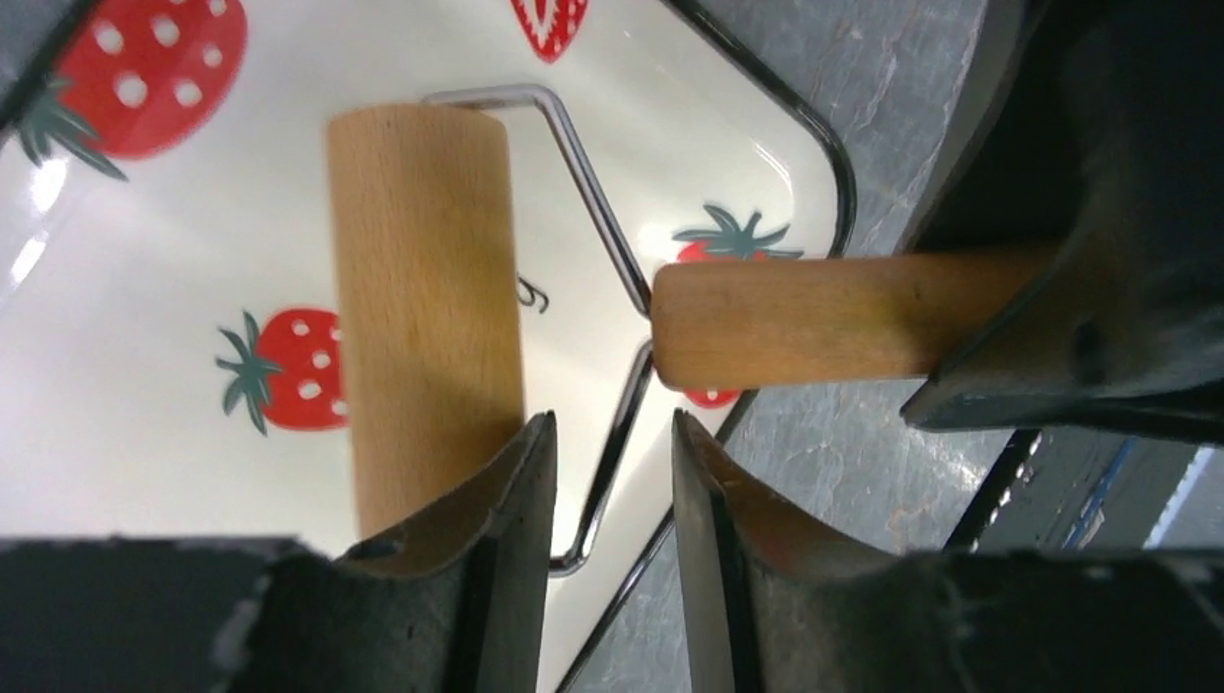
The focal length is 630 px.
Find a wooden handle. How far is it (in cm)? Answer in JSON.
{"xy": [419, 158], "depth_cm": 14.0}
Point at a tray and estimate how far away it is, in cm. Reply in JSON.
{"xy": [168, 234], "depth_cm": 21.1}
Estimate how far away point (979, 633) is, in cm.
3.1
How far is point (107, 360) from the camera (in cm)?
21.1
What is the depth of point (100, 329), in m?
0.210
